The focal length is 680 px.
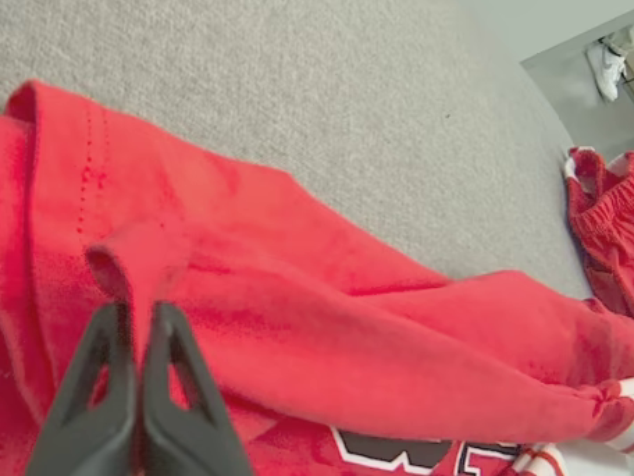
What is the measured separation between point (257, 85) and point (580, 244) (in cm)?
36.3

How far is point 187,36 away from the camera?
0.682 feet

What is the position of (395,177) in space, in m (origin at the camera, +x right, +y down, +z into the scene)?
(0.030, -0.024, 0.300)

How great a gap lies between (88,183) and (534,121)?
17.81 inches

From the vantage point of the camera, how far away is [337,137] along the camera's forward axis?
0.883ft

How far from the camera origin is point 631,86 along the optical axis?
3.558 m

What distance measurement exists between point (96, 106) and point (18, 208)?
0.114 ft

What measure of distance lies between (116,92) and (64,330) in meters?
0.073

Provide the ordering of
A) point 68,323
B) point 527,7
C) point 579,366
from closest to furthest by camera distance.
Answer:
1. point 68,323
2. point 579,366
3. point 527,7

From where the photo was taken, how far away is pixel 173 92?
0.644 feet

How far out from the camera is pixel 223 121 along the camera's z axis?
213 mm

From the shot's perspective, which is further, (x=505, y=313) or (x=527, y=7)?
(x=527, y=7)

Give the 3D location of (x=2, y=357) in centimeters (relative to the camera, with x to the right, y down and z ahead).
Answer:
(-6.6, 2.5, 13.2)

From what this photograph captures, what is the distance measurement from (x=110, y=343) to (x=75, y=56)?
0.105 metres

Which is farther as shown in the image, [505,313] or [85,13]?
[505,313]

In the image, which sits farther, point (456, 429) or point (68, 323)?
point (456, 429)

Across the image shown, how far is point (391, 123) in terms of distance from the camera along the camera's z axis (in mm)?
312

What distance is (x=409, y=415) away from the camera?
0.758 feet

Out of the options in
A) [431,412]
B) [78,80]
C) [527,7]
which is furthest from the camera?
[527,7]

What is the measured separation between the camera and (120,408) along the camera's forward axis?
0.257 feet

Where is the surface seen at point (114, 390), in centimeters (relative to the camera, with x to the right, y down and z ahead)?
(-2.5, 1.9, 8.2)

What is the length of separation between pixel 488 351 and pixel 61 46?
0.206 meters

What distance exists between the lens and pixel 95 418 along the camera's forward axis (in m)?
0.076
